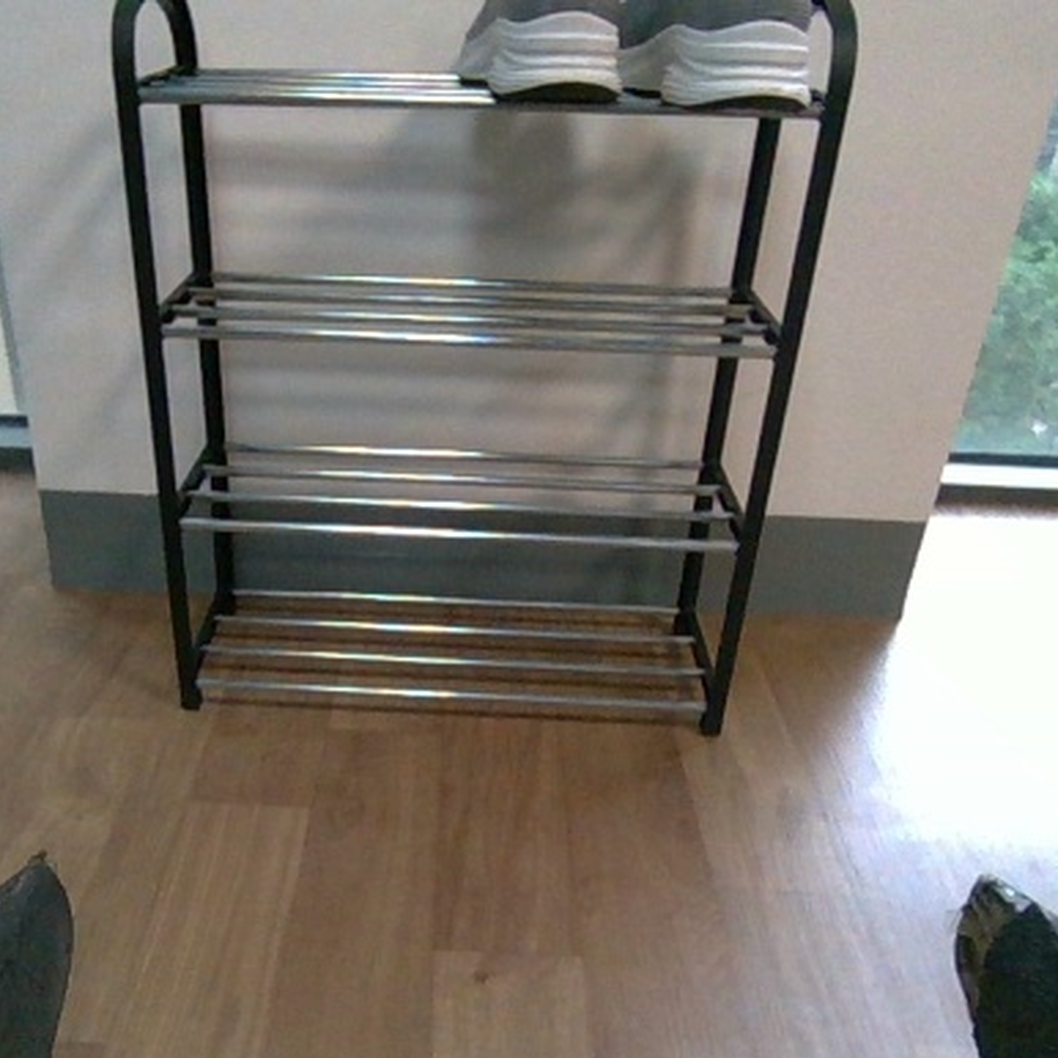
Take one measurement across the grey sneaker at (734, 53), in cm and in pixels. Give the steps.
True span ≈ 11.4 cm
Edges: (620, 53), (807, 53)
Span in the image = 807 − 620 = 187 px
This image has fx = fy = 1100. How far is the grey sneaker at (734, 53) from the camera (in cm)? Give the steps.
Depth = focal length × true span / span in the image = 1100 × 11.4 / 187 = 67.1 cm
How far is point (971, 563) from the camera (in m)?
1.286
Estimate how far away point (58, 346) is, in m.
1.119
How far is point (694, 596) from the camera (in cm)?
114.7
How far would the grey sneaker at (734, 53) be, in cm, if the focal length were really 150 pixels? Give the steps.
Depth = focal length × true span / span in the image = 150 × 11.4 / 187 = 9.1 cm
